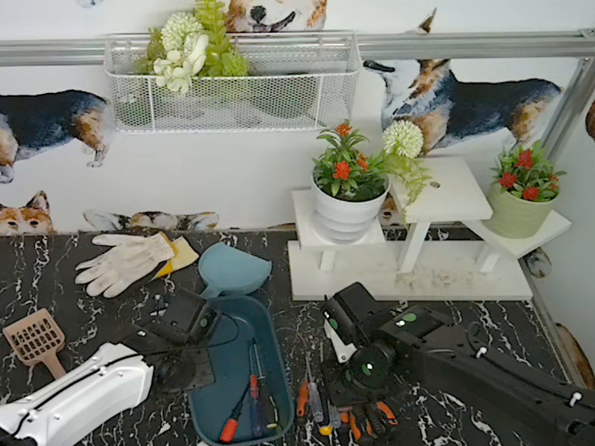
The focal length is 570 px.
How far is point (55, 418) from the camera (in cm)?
51.0
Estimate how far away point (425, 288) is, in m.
1.124
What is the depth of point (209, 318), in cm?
73.2
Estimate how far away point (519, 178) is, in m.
0.944
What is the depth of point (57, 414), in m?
0.514
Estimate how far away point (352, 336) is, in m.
0.723
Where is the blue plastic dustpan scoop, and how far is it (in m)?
(223, 269), 1.170 m
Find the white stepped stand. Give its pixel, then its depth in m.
(435, 239), 1.235 m
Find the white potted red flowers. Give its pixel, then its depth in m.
(349, 184), 0.891 m
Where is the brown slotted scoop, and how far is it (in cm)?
(38, 338), 106.8 cm
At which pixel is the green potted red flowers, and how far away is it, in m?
(527, 184), 0.934 m
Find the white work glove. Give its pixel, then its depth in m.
(127, 259), 1.166 m
